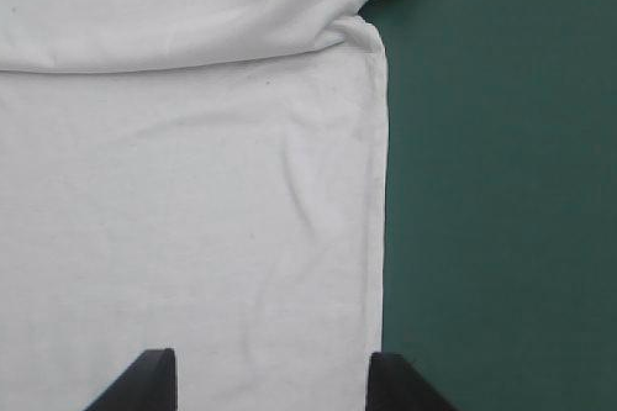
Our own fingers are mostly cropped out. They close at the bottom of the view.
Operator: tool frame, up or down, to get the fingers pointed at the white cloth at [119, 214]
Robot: Down
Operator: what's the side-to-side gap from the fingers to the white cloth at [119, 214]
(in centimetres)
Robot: 10.8 cm to the left
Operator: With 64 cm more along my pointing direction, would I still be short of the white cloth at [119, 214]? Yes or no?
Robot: No
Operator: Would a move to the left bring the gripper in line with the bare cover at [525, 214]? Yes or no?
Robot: No
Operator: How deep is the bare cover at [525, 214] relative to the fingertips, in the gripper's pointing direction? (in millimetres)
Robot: 265 mm
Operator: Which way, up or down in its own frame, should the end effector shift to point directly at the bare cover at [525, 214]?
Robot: Down
